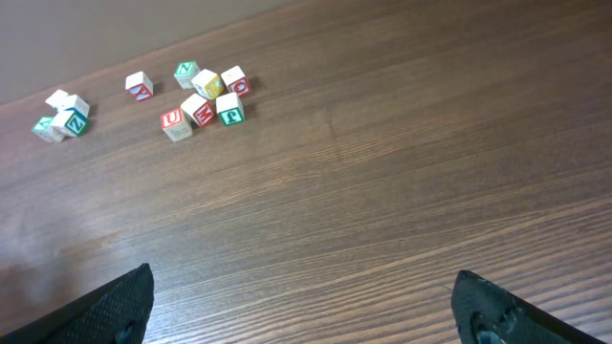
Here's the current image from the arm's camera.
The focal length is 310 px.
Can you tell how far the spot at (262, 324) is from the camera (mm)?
293 millimetres
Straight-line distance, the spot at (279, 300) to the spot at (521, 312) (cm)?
26.4 centimetres
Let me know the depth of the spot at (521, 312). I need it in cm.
6.7 centimetres
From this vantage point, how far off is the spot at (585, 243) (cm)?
27.6 centimetres
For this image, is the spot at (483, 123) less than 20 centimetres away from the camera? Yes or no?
No
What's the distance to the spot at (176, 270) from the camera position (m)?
0.340 metres
